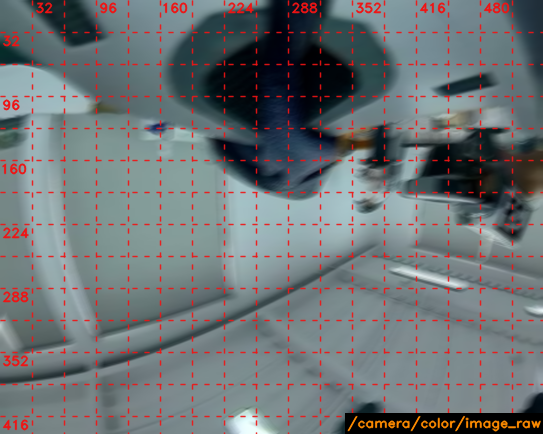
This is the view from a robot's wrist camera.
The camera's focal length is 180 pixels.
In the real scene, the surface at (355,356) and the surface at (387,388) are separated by 1.6 ft, point to point.
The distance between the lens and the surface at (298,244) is 8.6 ft.
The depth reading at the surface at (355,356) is 4.9 ft.
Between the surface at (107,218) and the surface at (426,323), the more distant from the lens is the surface at (426,323).
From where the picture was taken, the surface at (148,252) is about 5.0 ft away.
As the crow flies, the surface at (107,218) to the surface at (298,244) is 7.7 ft.
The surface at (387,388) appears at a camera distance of 3.4 ft.
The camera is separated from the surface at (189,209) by 5.7 ft.
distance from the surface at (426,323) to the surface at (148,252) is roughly 12.0 ft
